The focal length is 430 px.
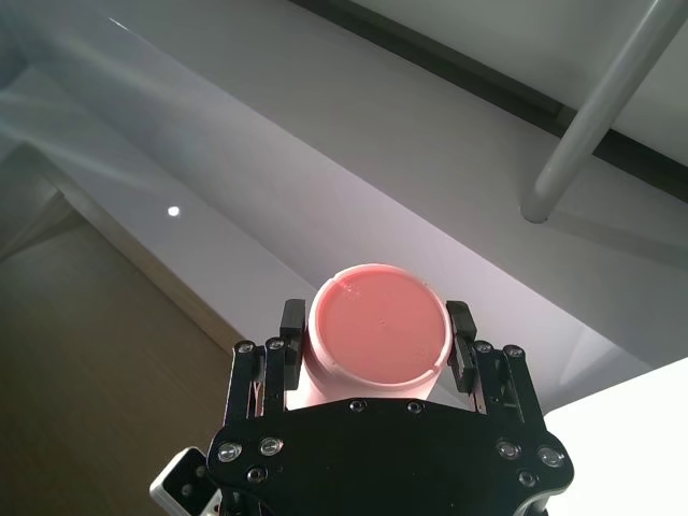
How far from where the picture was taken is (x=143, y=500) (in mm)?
1030

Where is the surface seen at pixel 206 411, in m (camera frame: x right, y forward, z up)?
(-0.382, 1.157, -0.407)

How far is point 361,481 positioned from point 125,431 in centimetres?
123.9

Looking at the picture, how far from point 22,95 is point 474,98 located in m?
1.786

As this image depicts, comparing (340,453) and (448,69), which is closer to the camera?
(340,453)

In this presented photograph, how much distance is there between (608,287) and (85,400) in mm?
1269

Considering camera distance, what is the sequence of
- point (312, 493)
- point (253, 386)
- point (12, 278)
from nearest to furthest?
point (312, 493), point (253, 386), point (12, 278)

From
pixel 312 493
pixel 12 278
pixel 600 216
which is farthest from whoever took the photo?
pixel 12 278

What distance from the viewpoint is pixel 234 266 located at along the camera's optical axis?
1279 mm

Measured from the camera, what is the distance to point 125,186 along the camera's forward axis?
144.3cm

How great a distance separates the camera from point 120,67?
1156 millimetres

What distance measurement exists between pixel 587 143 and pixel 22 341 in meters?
1.483

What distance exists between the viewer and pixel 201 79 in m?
0.911

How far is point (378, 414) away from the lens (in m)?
0.114

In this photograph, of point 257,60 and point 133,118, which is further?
point 133,118

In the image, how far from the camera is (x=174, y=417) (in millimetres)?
1143

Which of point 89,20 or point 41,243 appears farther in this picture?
point 41,243

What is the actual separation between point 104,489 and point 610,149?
1.383 m

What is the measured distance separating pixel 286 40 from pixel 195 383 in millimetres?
934

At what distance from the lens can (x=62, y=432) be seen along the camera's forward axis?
1099mm

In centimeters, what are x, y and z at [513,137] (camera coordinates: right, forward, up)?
(33.8, 85.4, 25.4)

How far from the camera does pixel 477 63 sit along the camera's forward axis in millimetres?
949

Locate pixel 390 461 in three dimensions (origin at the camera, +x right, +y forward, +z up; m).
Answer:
(0.011, 0.102, -0.048)
